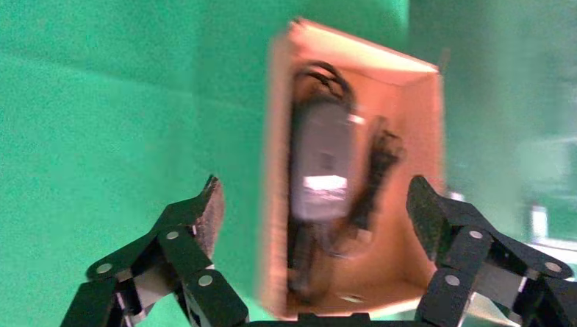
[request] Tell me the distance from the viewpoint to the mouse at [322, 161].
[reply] I'd estimate 0.264 m.
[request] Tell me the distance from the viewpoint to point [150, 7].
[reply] I'd estimate 0.267 m.
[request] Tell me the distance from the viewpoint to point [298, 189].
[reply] I'd estimate 0.258 m.
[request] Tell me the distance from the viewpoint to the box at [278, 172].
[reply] I'd estimate 0.266 m.
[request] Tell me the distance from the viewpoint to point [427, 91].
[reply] I'd estimate 0.360 m.
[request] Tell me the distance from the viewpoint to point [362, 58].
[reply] I'd estimate 0.334 m.
